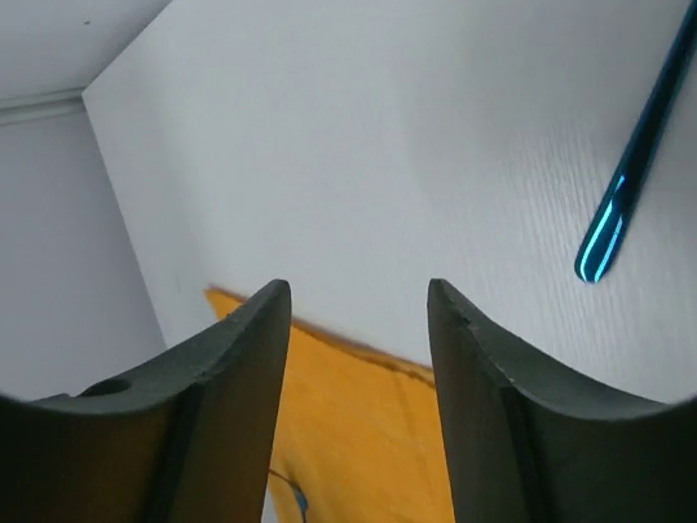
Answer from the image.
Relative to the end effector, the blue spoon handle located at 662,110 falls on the right.
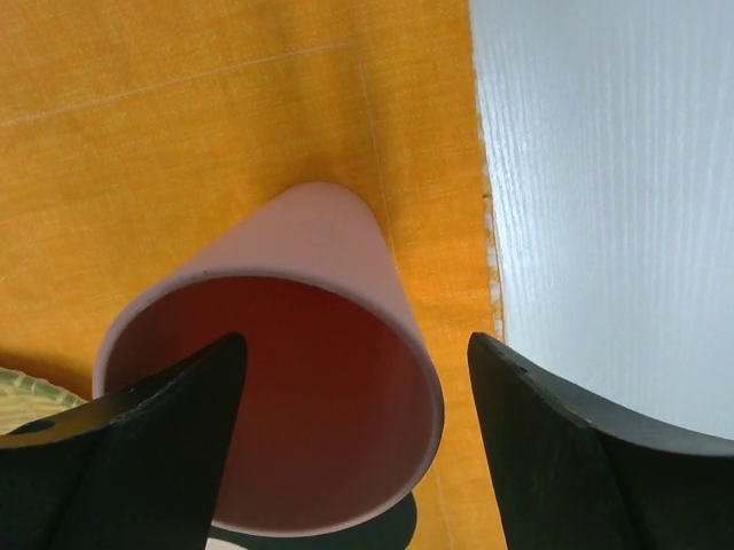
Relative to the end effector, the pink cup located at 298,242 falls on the left.
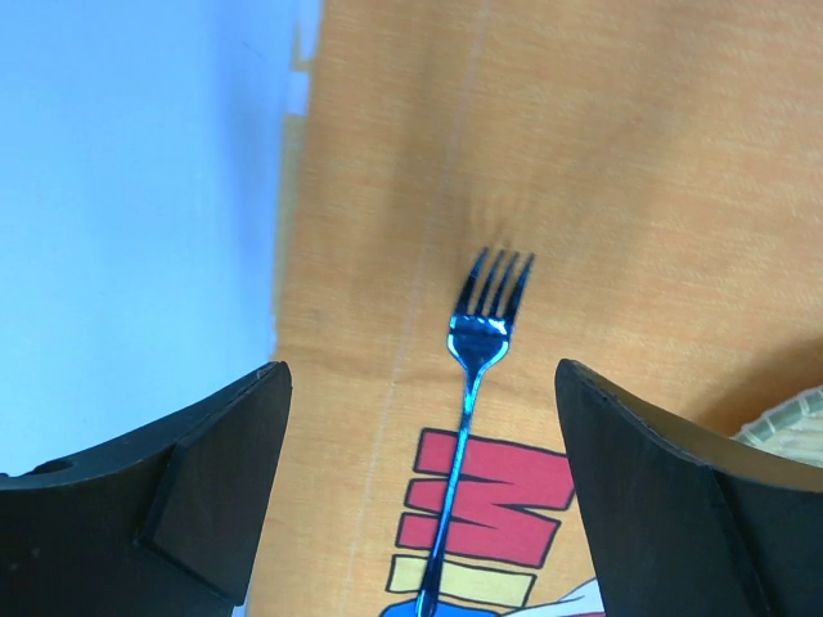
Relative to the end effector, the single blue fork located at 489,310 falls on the right.
